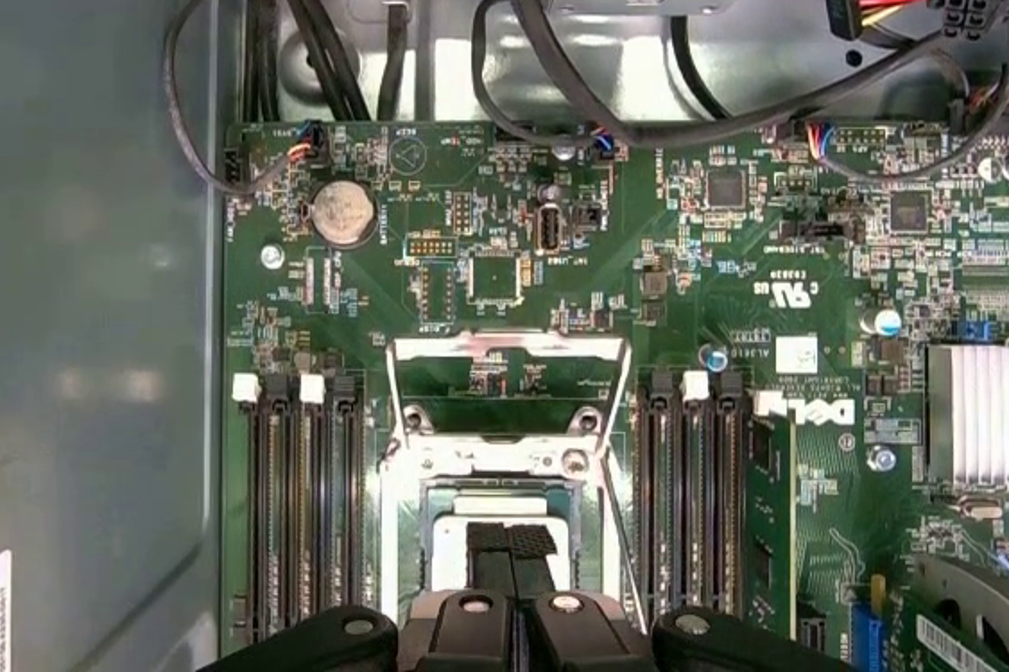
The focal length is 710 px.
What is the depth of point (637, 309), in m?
0.227
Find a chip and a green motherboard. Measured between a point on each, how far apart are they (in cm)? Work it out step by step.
Chip: at (909, 205), depth ≈ 22.4 cm
Green motherboard: at (782, 296), depth ≈ 22.6 cm
Difference across the image ≈ 5.0 cm
Depth difference = 22.6 − 22.4 = 0.2 cm
Total distance = √(difference across the image² + depth difference²) = √(5.0² + 0.2²) = 5.0 cm
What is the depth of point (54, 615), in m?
0.144
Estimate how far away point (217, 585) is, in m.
0.231
